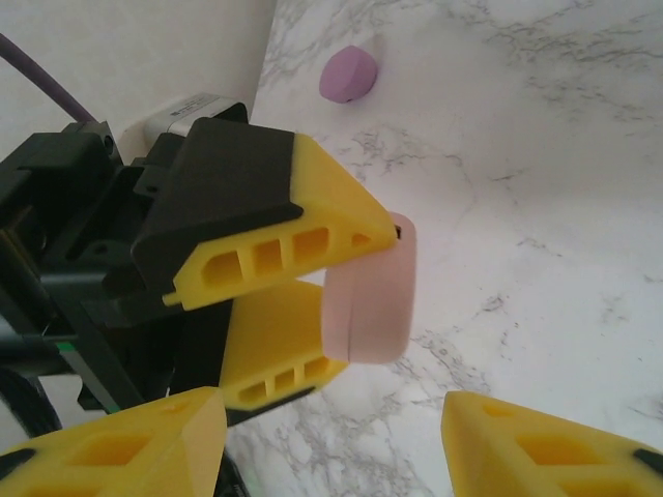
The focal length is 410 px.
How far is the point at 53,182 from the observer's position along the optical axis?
0.10m

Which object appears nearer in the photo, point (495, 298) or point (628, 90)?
point (628, 90)

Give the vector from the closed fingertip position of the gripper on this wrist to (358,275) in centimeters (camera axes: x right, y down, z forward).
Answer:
(0.7, -2.9, 2.0)

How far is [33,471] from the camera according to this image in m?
0.06

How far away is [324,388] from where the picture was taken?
0.34 metres

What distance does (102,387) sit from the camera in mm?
115

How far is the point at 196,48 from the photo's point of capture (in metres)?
0.60

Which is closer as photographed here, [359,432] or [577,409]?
[577,409]

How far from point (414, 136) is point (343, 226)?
21.5 cm

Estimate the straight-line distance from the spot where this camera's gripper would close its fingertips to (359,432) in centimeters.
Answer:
22.7

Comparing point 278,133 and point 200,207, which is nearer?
point 200,207

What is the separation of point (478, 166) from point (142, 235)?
210mm

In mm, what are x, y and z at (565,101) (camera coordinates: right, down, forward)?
(119, -76, 206)

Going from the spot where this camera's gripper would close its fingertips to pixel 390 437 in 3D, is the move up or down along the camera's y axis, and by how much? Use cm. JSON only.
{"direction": "down", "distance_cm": 8.8}

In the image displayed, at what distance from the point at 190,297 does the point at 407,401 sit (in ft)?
0.67

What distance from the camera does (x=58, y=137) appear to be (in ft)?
0.35

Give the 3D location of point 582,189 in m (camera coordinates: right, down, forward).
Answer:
(0.119, -0.029, 0.193)

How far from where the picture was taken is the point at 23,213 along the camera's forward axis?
9.0 centimetres

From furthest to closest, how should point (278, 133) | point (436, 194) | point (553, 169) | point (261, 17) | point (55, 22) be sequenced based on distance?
point (261, 17) → point (55, 22) → point (436, 194) → point (553, 169) → point (278, 133)

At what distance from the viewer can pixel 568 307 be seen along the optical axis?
0.625ft

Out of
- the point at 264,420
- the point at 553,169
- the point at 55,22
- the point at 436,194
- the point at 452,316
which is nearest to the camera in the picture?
the point at 553,169

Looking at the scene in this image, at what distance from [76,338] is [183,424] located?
0.05m

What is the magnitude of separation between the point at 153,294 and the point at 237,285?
0.064ft

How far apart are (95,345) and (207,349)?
42 mm

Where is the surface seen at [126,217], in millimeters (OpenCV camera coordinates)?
(-53, -9, 105)

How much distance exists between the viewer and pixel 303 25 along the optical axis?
0.49 metres

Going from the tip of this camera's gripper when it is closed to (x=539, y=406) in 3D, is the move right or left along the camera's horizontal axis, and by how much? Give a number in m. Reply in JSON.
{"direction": "right", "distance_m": 0.099}
